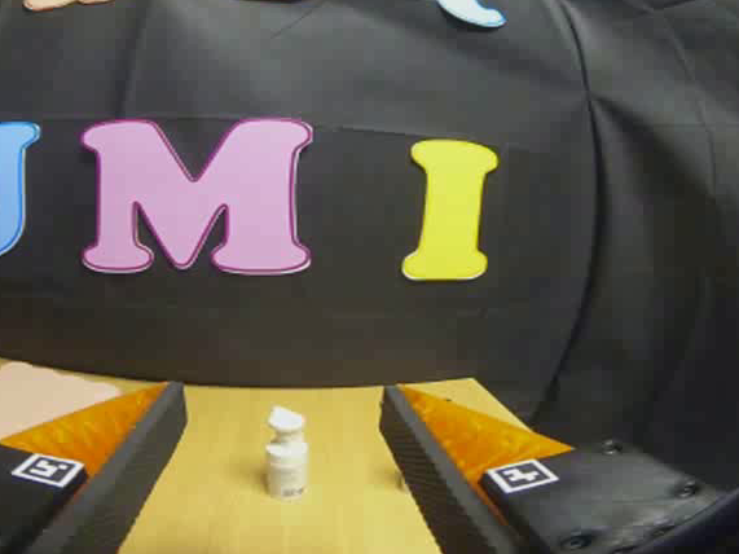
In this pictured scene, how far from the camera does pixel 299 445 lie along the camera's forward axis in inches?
15.37

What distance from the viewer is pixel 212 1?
0.528 meters

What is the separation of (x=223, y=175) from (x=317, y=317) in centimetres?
30.1

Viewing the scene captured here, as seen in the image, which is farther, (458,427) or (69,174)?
(69,174)

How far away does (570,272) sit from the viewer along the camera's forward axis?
828 millimetres

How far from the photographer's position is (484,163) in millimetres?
714

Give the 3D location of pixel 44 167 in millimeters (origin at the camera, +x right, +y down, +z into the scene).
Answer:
(-525, -195, 501)

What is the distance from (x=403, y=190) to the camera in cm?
67.3

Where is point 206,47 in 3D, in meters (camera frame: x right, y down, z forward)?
(-0.250, -0.425, 0.539)

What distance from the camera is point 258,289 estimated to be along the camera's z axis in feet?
2.090

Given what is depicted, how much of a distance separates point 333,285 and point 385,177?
0.216 m

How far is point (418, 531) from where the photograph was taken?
0.389 meters

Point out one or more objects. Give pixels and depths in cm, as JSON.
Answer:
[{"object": "white pump bottle", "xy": [285, 453], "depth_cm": 38.3}]

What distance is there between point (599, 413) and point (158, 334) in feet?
3.028

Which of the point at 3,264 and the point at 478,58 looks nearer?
the point at 3,264

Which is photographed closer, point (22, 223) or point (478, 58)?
point (22, 223)

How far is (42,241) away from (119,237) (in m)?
0.156

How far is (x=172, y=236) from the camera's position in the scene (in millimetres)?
572
